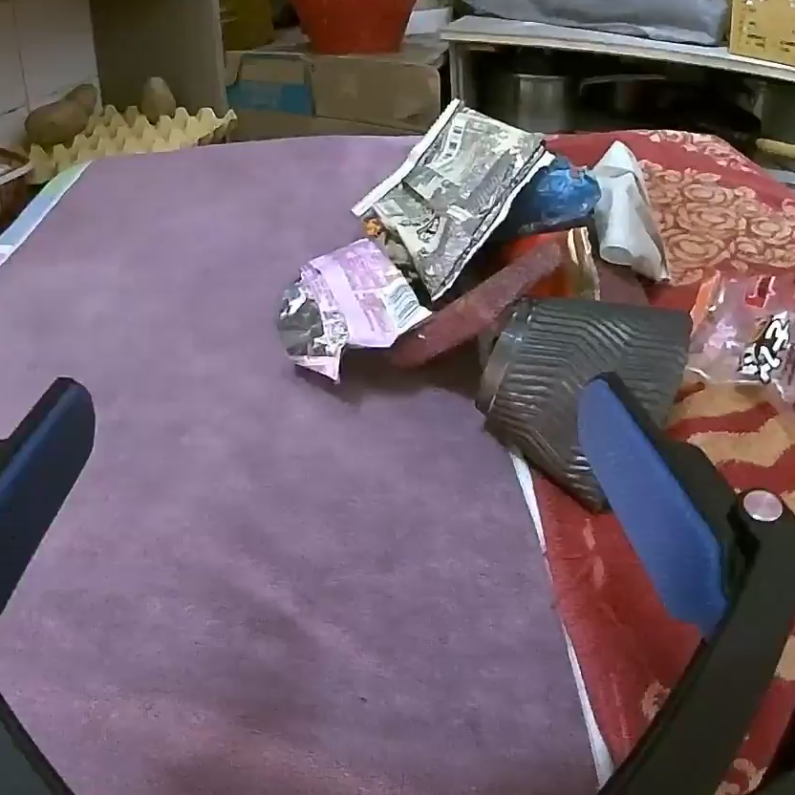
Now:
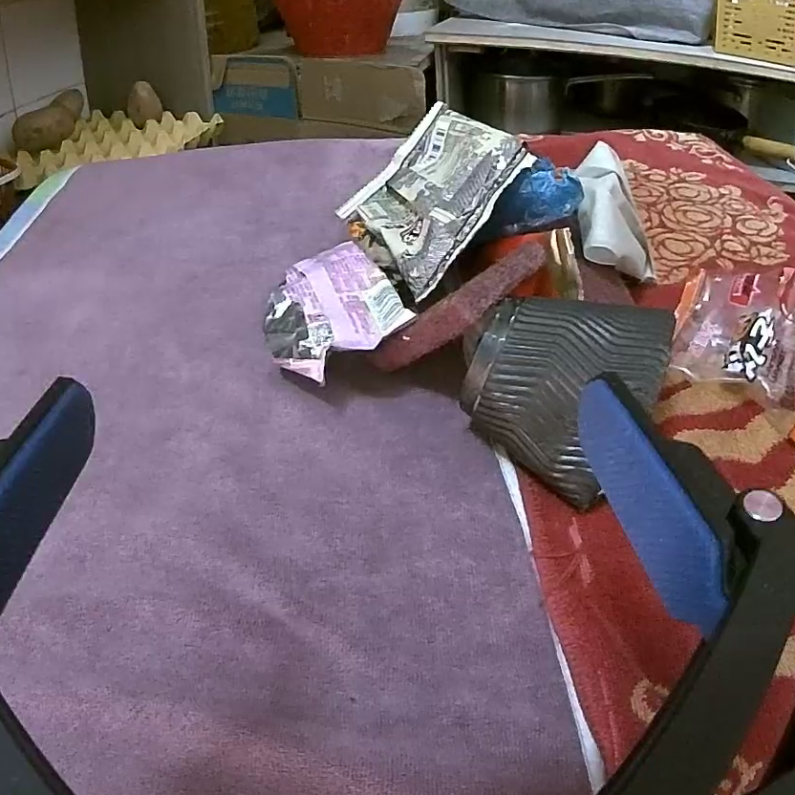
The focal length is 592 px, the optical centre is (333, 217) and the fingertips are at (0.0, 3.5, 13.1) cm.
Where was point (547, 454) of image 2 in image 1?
[562, 455]
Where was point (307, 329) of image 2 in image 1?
[322, 326]
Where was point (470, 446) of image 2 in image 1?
[485, 446]
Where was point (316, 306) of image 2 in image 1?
[331, 303]
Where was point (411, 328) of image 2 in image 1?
[427, 326]
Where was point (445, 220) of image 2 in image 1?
[462, 218]
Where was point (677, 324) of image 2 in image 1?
[693, 325]
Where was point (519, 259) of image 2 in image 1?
[536, 258]
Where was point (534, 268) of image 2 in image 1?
[551, 267]
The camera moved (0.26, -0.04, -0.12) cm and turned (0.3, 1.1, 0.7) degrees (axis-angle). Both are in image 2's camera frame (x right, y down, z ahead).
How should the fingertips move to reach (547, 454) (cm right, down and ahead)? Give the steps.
Same point in image 1: (562, 455)
Lens distortion: too large to triangulate
Estimated depth ≈ 19.8 cm
Right of the camera ≈ 8.0 cm
Down from the camera ≈ 8.8 cm
From the fingertips = (right, down, depth) - fingertips = (8.0, 8.8, 19.8) - (0.0, 3.5, 13.1) = (8.0, 5.3, 6.7) cm
Between the fingers? no
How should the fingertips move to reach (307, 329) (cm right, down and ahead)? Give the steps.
Same point in image 1: (322, 326)
Lens distortion: small
Without the rotation = (322, 326) rotated by (-0.3, -1.1, -0.7) degrees = (312, 329)
Parallax in x = 312 - 307 = 5 px, too small to triangulate
Estimated depth ≈ 26.0 cm
Right of the camera = (x - centre x) · depth / focal length = (307 - 333) · 26.0 / 592 = -1.1 cm
Down from the camera = (y - centre y) · depth / focal length = (329 - 217) · 26.0 / 592 = 4.9 cm
From the fingertips = (right, down, depth) - fingertips = (-1.1, 4.9, 26.0) - (0.0, 3.5, 13.1) = (-1.1, 1.4, 12.9) cm
Between the fingers? no
